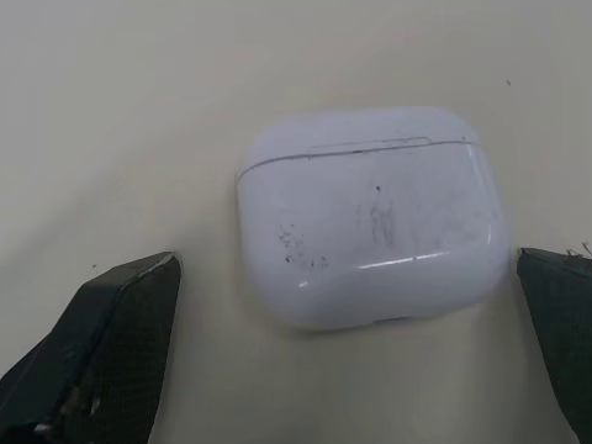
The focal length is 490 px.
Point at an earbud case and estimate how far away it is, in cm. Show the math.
Position in the image: (370, 216)
Edge pixels: (240, 233), (501, 199)
Size in the image = sqrt((501 - 240)^2 + (233 - 199)^2) = 263 px
True size ≈ 5.0 cm
Depth = focal length * true size / size in the image = 490 * 5.0 / 263 = 9.3 cm
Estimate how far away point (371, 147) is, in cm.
9.3
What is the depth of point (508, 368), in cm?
9.7
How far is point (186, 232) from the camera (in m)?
0.107
